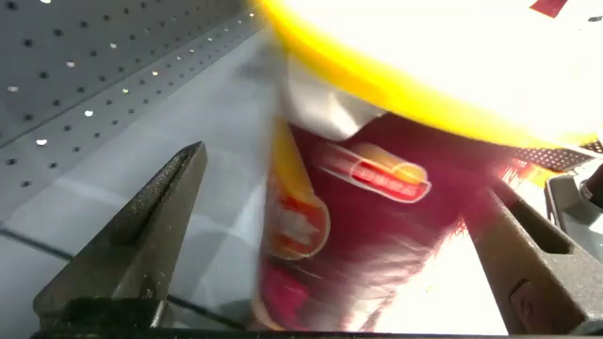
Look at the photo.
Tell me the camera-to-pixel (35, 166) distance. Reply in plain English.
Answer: I'd say 24.8 cm.
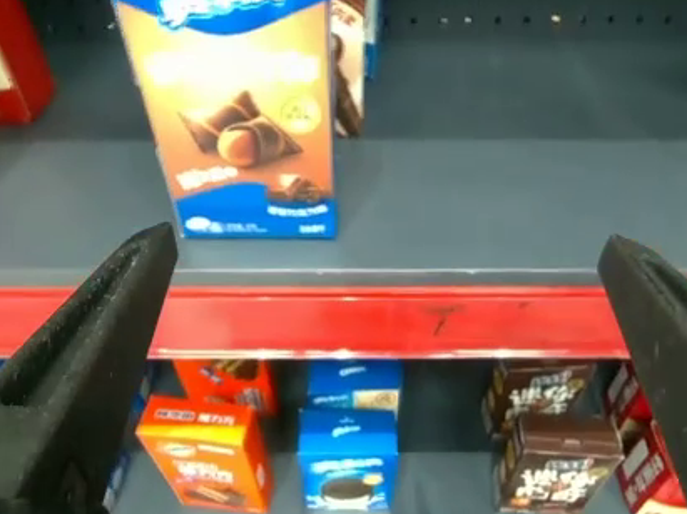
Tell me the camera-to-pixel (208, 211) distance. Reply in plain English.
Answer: I'd say 30.7 cm.
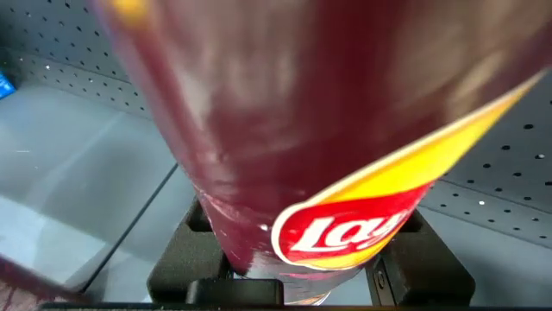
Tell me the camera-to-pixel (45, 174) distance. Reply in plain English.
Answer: I'd say 35.6 cm.
